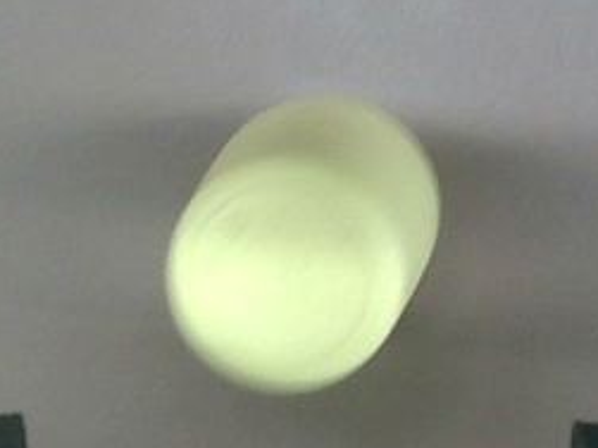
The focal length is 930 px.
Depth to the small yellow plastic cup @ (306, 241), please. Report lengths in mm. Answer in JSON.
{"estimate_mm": 216}
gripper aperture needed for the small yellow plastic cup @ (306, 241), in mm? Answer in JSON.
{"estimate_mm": 58}
